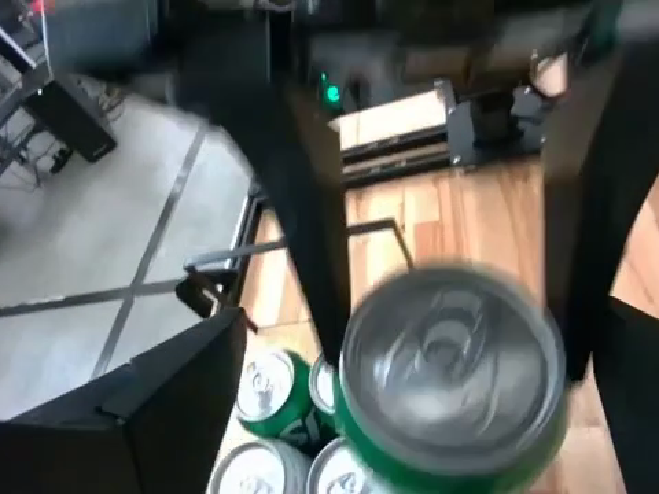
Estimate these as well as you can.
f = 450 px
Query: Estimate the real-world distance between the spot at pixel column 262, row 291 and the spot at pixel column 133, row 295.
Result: 68.9 inches
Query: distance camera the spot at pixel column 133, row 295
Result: 84.0 inches
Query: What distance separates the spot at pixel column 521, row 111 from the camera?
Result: 21.8 inches
